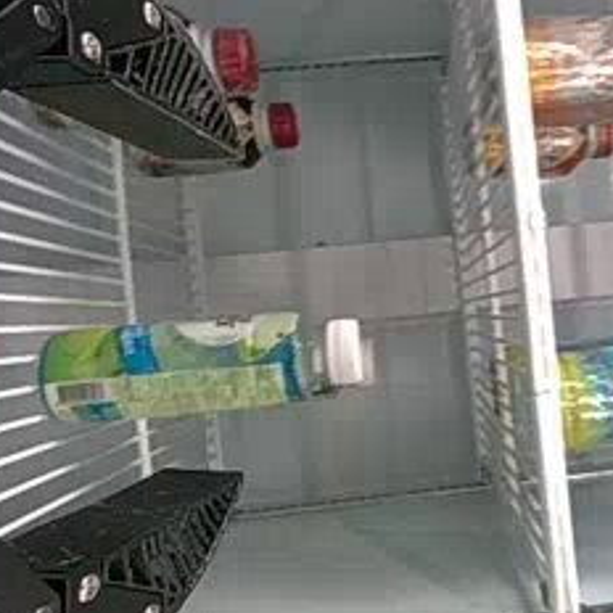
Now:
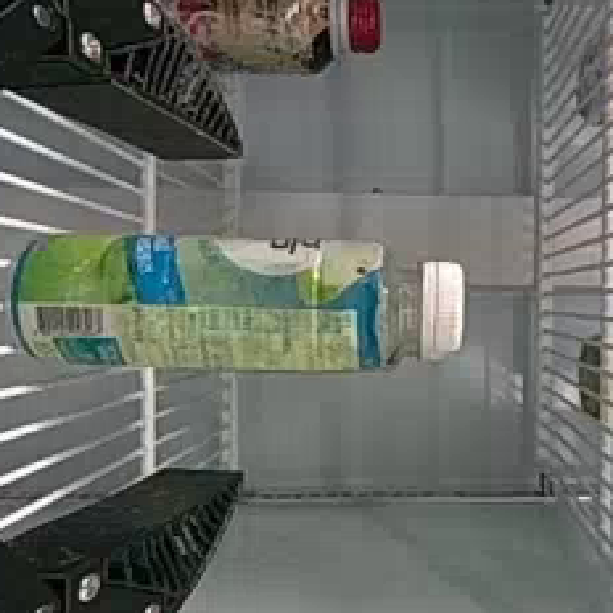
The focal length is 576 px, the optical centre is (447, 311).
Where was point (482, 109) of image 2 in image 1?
[401, 166]
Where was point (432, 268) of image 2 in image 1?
[332, 325]
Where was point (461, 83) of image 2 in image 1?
[381, 146]
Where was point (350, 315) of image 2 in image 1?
[276, 367]
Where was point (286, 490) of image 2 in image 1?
[271, 504]
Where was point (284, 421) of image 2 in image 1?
[263, 446]
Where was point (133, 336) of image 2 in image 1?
[126, 398]
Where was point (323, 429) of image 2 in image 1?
[297, 449]
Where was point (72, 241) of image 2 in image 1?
[76, 336]
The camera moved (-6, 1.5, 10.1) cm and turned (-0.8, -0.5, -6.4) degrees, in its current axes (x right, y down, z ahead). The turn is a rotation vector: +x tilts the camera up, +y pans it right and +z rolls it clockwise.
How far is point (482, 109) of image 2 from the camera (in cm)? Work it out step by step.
Same point in image 1: (401, 166)
Lens distortion: small
With the camera's turn undone = (401, 166) rotated by (0.8, 0.5, 6.4) degrees = (423, 154)
Shift in x = 423 - 482 = -59 px
Pixels from centre = 423 - 447 = -24 px
Depth = (focal length × move right - pixels from centre × move ahead) / shift = (576 × (-6) - (-24) × 10.1) / (-59) = (-3456 - (-242.4)) / (-59) = -3213.6 / (-59) = 54.5 cm
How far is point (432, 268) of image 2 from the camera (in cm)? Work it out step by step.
Same point in image 1: (332, 325)
Lens distortion: small
With the camera's turn undone = (332, 325) rotated by (0.8, 0.5, 6.4) degrees = (337, 304)
Shift in x = 337 - 432 = -95 px
Pixels from centre = 337 - 447 = -110 px
Depth = (focal length × move right - pixels from centre × move ahead) / shift = (576 × (-6) - (-110) × 10.1) / (-95) = (-3456 - (-1111)) / (-95) = -2345 / (-95) = 24.7 cm
